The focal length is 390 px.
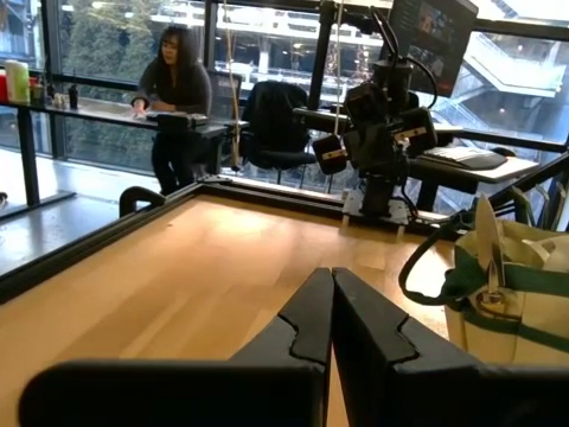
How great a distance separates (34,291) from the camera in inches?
16.72

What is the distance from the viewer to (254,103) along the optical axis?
287.8 cm

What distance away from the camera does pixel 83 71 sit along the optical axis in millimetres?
3573

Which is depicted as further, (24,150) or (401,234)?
(24,150)

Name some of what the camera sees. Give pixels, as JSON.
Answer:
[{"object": "person", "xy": [173, 77]}]

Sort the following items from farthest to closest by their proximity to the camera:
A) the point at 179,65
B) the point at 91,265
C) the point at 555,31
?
1. the point at 555,31
2. the point at 179,65
3. the point at 91,265

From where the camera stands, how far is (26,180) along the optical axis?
9.570ft

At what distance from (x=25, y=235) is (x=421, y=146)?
2.834 m

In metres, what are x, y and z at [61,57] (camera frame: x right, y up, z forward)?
(-2.067, 1.443, 3.578)

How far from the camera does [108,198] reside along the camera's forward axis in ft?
11.206

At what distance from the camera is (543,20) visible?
3069 millimetres

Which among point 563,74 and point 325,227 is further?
point 563,74

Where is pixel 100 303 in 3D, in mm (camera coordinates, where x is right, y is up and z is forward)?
(-200, -97, 418)

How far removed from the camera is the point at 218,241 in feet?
1.994

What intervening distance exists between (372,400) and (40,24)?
4.463 metres

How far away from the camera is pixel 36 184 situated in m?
2.961

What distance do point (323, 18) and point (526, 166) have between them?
3.034ft

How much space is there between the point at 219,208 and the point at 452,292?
1.679 feet
